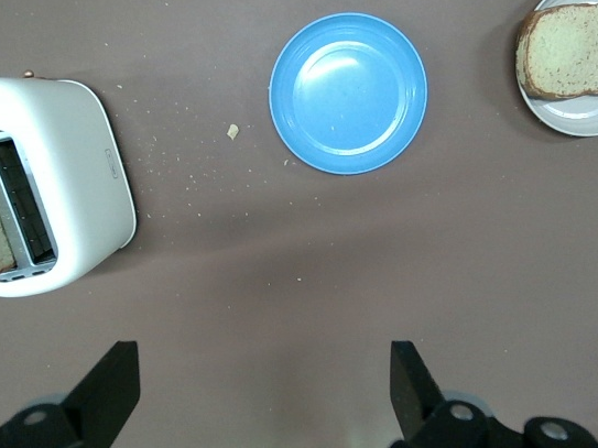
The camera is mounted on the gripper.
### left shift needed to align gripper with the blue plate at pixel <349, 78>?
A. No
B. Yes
A

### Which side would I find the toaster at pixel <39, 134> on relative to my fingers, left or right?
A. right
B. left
B

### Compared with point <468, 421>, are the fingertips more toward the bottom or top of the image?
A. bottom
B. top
B

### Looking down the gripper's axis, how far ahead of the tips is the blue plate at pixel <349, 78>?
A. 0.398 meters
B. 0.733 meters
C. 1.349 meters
A

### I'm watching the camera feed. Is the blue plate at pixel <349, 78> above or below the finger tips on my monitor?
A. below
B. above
B

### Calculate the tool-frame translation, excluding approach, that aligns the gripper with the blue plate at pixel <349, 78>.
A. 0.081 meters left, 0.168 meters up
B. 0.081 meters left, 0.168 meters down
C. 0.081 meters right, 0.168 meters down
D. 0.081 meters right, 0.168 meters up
D

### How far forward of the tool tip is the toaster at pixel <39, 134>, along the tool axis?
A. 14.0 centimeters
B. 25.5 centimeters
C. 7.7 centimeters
B

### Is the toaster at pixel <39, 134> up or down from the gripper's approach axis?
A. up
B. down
A

